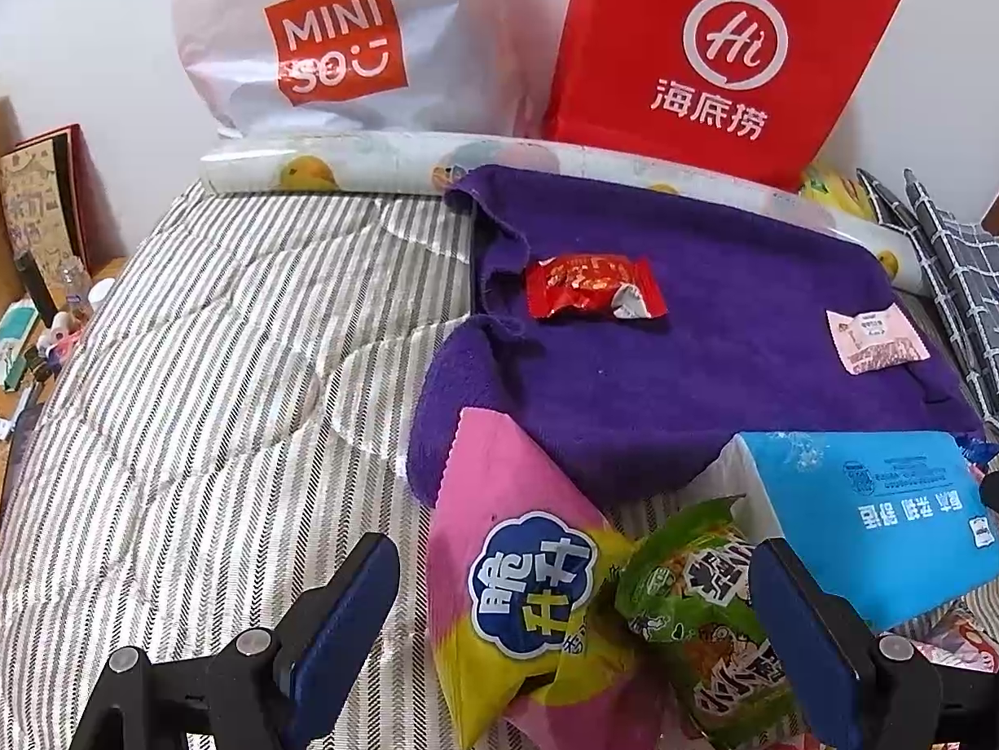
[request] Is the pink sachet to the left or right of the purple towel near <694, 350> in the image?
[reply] right
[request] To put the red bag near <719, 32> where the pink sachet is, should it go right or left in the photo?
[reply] right
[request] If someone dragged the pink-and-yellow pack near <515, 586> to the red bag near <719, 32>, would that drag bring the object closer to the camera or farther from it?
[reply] farther
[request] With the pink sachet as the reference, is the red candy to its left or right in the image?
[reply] left
